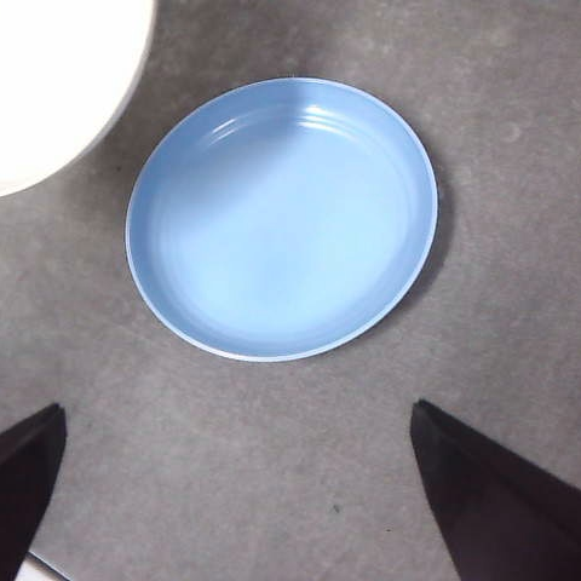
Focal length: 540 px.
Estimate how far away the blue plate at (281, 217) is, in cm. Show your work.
Real span ≈ 19.6 cm
Edges: (127, 219), (435, 219)
Apparent span = 435 − 127 = 308 px
Depth = focal length × real span ÷ apparent span = 540 × 19.6 ÷ 308 = 34.4 cm
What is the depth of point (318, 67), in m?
0.408
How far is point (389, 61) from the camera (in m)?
0.396
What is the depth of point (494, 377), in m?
0.306
